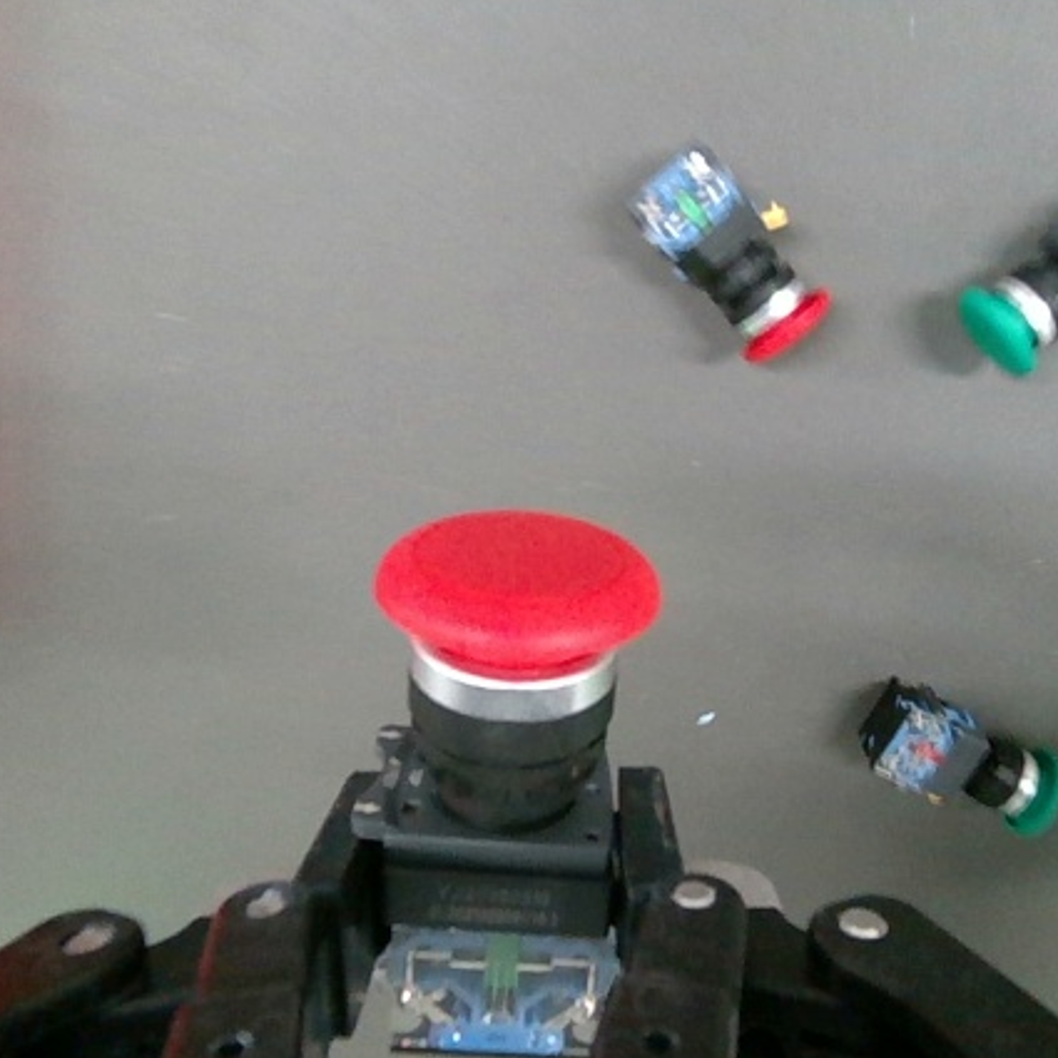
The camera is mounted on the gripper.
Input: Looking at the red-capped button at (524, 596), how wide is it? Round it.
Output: 4 centimetres.
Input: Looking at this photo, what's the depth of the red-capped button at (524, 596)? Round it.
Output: 13 centimetres.
